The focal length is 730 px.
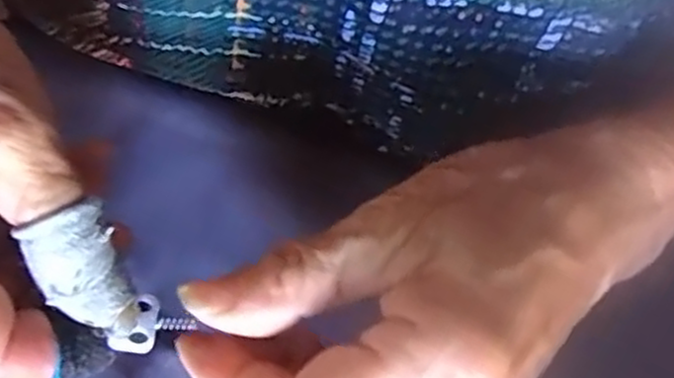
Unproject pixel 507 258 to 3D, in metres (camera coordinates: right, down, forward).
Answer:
(0.038, 0.016, 0.179)

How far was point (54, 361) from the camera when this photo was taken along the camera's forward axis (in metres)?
0.17

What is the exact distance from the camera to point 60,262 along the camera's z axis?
16.9 centimetres

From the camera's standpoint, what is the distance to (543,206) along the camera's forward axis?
18.8cm

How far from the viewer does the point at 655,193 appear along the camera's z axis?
0.680 ft

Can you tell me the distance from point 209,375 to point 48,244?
0.05m

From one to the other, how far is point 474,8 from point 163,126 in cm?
10.9

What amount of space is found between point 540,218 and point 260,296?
0.07 m

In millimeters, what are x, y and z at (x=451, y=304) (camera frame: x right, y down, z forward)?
(24, 26, 169)

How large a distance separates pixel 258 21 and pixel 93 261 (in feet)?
0.32

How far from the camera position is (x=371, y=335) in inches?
6.84

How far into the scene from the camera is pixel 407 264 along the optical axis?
0.18 m

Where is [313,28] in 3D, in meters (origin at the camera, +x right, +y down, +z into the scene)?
(-0.009, -0.049, 0.232)

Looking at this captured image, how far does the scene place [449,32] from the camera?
0.22m

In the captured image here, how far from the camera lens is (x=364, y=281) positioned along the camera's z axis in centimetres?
18.6

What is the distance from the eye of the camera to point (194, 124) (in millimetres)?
260
